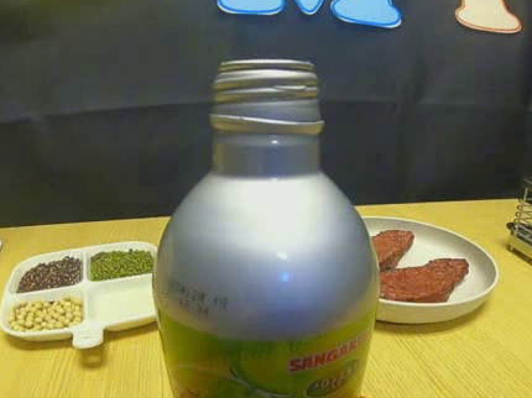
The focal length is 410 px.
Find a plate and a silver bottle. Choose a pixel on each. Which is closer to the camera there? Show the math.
Plate: at (436, 242), depth ≈ 39.5 cm
Silver bottle: at (265, 273), depth ≈ 8.3 cm
Comparison: 8.3 < 39.5
Answer: silver bottle
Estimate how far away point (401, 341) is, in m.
0.271
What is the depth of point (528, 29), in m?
0.609
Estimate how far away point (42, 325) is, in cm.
27.6
